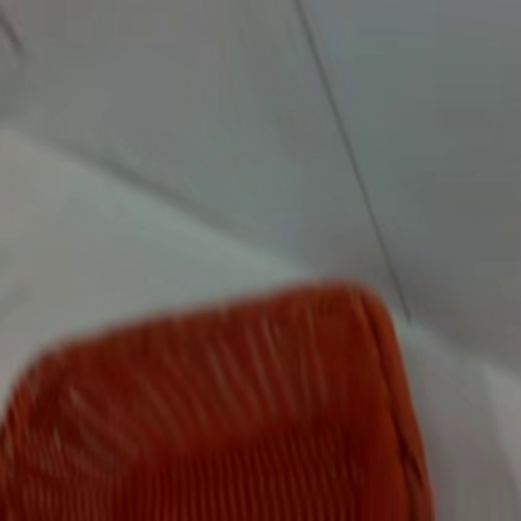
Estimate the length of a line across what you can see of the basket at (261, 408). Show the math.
True size ~ 19.6 cm
Edges: (10, 402), (410, 402)
Size in pixels = 410 - 10 = 400 px
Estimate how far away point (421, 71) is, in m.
0.339
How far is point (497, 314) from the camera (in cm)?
43.4
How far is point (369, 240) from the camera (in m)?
0.475
